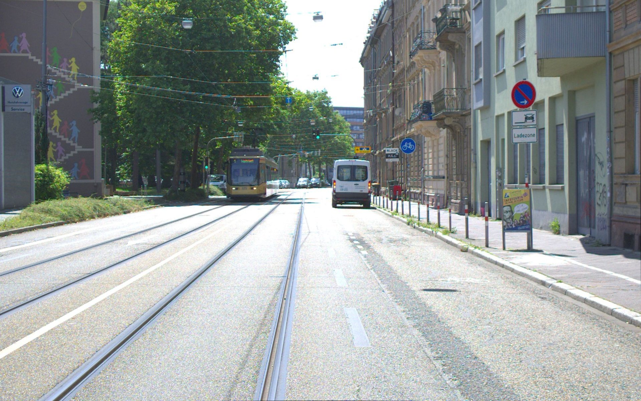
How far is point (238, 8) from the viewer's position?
74.1m

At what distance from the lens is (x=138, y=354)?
10046 mm

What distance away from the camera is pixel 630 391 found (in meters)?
8.39

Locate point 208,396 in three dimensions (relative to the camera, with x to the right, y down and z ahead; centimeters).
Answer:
(-77, 139, 803)

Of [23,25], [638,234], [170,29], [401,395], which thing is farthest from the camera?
[23,25]

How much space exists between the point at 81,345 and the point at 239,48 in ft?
206

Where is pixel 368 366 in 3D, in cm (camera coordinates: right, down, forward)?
(41, 136, 925)

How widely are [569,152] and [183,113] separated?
43.1m

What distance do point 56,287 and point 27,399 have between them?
8.00m

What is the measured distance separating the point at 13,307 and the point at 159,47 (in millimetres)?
59582

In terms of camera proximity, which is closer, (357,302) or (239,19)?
(357,302)

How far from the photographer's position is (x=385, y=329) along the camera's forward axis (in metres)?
11.6

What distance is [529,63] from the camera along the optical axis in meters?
34.4

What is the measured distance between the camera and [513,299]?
585 inches

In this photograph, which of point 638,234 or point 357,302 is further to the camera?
point 638,234

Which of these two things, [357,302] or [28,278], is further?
[28,278]

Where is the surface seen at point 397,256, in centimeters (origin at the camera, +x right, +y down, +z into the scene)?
(158, 119, 2272)

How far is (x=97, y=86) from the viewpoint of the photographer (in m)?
77.8

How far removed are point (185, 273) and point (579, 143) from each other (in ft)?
43.2

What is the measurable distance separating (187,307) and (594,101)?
1611cm

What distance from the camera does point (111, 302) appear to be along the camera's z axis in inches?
544

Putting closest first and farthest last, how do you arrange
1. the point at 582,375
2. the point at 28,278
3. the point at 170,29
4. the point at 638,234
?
the point at 582,375, the point at 28,278, the point at 638,234, the point at 170,29

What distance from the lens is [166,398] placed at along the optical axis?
790cm
